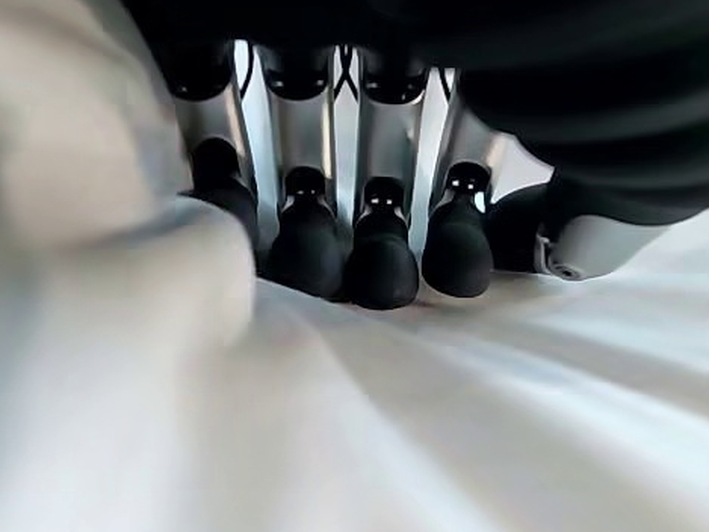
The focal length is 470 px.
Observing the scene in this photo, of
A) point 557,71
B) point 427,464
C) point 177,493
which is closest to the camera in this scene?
point 557,71

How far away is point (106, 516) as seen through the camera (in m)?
0.07

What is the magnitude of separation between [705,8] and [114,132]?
0.294 feet

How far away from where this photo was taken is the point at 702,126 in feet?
0.19

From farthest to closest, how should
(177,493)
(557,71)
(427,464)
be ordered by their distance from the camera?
(427,464) > (177,493) > (557,71)

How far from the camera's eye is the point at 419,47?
2.61 inches

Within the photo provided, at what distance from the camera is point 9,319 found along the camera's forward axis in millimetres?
77

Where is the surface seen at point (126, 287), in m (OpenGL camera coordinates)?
(-0.040, -0.004, -0.087)

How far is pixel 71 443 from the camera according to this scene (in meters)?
0.08

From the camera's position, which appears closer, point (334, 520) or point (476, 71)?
point (476, 71)

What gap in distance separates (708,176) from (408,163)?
2.88 inches

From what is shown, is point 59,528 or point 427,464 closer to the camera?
point 59,528

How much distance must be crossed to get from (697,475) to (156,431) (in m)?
0.14

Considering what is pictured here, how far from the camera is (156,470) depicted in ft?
0.27

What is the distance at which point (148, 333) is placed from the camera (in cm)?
8.7

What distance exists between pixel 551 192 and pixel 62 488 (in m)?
0.12

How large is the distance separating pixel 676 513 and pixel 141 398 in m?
0.14

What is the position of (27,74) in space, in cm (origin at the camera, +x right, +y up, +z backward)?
(-5.1, 3.0, -8.0)

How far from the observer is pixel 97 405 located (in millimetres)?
80

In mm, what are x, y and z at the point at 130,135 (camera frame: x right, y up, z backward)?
(-41, 24, -93)

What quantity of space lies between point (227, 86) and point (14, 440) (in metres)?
0.08

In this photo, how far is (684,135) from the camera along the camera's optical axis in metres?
0.06

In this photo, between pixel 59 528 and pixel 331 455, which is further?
pixel 331 455
